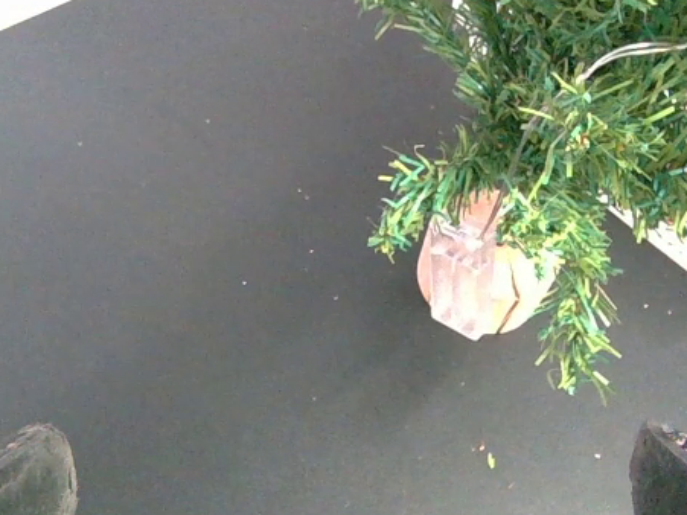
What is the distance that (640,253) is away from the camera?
47.8cm

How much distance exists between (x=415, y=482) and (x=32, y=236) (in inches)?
12.76

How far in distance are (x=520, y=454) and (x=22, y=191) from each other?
1.360ft

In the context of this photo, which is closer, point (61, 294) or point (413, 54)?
point (61, 294)

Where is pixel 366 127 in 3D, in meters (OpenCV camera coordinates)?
(0.021, -0.117, 0.536)

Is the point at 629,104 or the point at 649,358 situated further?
the point at 649,358

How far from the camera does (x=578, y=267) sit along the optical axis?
0.255 metres

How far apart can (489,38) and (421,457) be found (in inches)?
10.02

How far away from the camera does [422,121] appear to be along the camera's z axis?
546 mm

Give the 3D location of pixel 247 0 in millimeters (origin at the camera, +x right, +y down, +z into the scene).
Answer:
(-101, -271, 628)

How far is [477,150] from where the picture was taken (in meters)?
0.243

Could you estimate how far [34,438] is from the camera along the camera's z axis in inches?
3.41

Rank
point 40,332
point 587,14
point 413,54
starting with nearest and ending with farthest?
point 587,14
point 40,332
point 413,54

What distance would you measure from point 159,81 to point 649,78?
45.5 centimetres

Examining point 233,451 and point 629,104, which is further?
point 233,451

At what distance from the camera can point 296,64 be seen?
0.577 meters

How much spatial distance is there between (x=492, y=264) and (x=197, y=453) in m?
0.215

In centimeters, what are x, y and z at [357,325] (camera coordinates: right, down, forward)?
(1.0, 4.8, 42.4)

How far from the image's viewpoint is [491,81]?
0.239 m

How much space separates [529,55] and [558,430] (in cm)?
26.2

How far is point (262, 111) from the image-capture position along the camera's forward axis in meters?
0.537

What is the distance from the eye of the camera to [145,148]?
502mm

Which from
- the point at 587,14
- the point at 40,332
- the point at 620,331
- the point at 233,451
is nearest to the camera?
the point at 587,14
